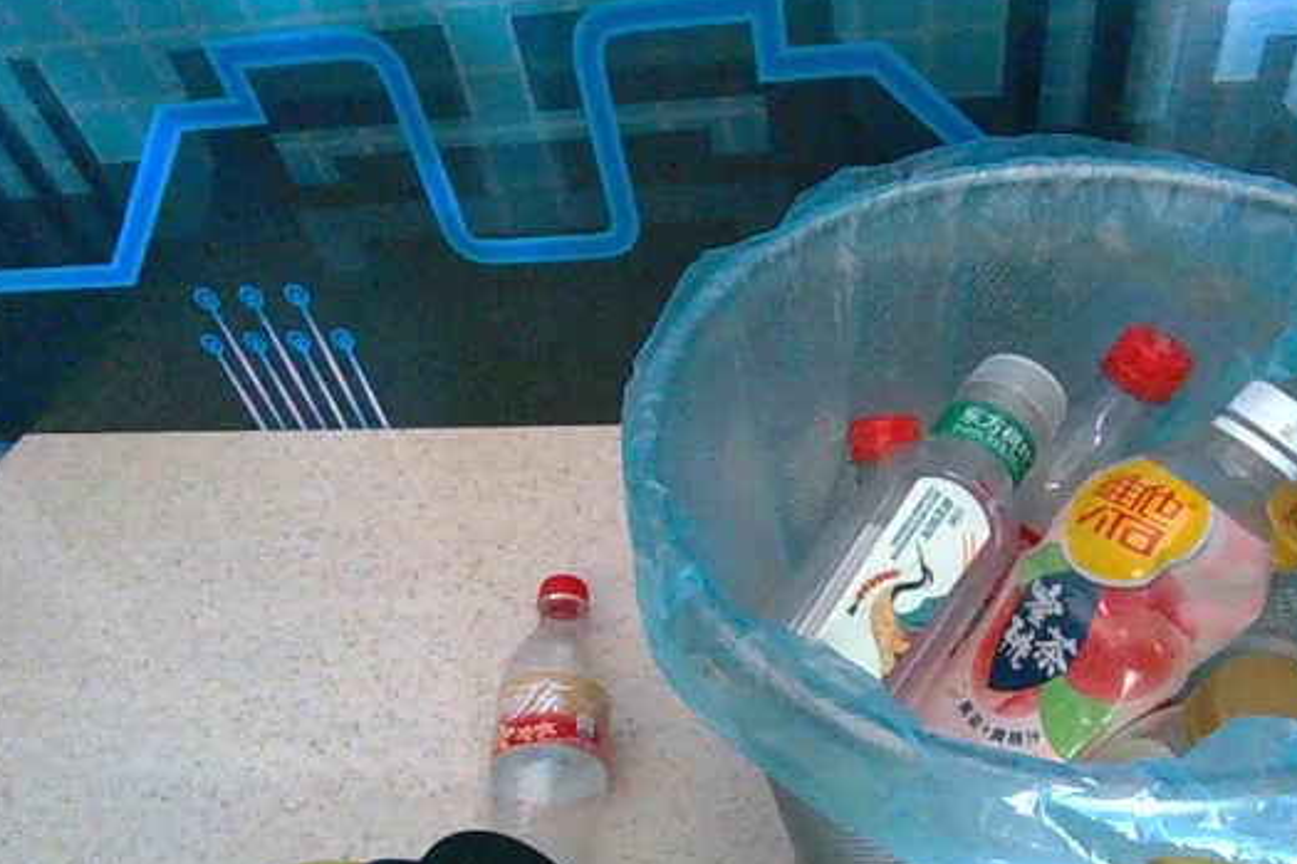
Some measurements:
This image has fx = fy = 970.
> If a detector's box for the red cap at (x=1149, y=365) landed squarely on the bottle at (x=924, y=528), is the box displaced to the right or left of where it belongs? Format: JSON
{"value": "left"}
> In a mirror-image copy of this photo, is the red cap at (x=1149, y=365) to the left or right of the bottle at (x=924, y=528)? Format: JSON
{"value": "left"}
